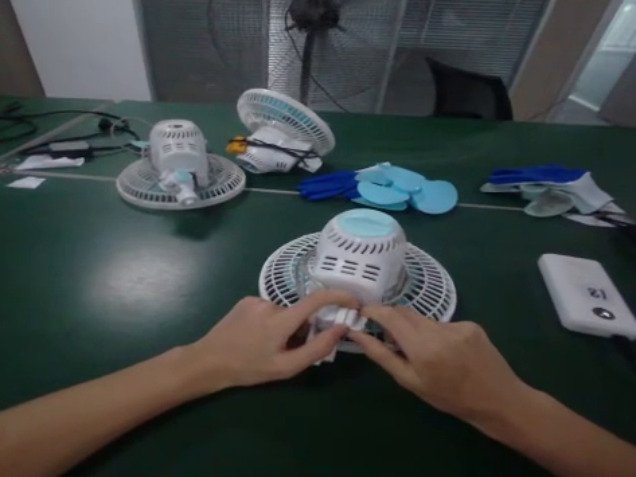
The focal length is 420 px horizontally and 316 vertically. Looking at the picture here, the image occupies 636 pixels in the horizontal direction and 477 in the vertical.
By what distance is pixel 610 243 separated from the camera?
69.2 cm

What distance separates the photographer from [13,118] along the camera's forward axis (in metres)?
0.99

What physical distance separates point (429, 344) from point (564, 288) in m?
0.28

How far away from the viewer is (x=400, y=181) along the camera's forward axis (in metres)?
0.75

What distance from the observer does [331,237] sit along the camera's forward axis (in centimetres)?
40.3

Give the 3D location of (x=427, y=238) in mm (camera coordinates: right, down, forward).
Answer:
(161, -2, 650)

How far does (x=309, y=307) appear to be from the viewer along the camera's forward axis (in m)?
0.36

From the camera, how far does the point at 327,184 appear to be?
2.417 ft

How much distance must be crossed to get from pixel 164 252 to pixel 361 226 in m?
0.41

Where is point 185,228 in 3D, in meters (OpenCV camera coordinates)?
(-0.207, -0.022, 0.626)

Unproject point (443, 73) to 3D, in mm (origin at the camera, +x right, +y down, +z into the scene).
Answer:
(478, -851, 1618)

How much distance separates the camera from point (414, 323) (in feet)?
1.17

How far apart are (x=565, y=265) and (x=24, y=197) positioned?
84.5cm

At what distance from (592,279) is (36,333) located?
0.87 meters

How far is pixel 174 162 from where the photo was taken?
23.68 inches

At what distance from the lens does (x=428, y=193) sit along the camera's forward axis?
0.73 metres
